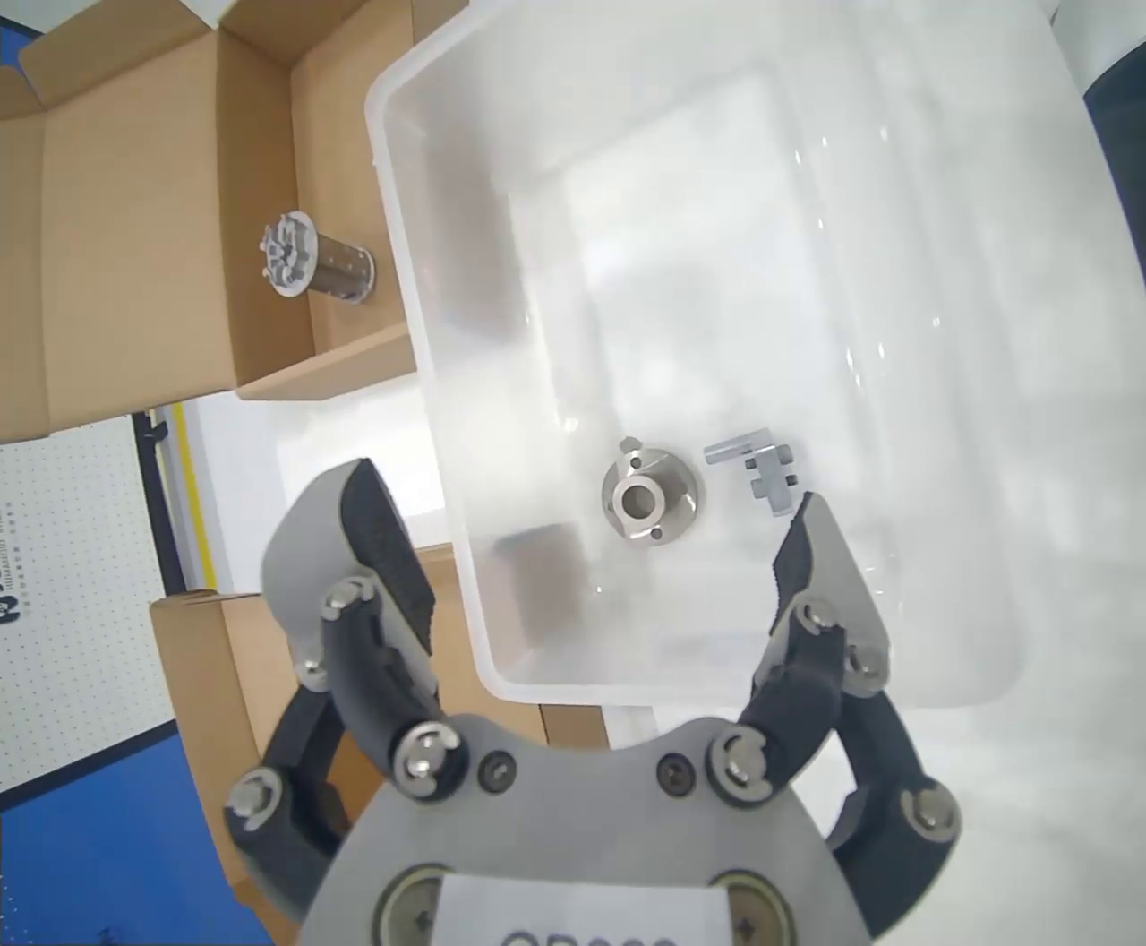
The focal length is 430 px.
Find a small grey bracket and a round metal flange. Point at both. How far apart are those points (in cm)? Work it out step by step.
Small grey bracket: at (762, 454), depth ~ 21.2 cm
Round metal flange: at (650, 497), depth ~ 23.1 cm
Offset across the image ~ 5.7 cm
Depth offset = 23.1 - 21.2 = 1.9 cm
Straight-line distance = sqrt(offset across the image**2 + depth offset**2) = sqrt(5.7**2 + 1.9**2) = 6.0 cm
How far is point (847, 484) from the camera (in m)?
0.20
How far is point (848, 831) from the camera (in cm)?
6.4
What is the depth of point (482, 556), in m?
0.20
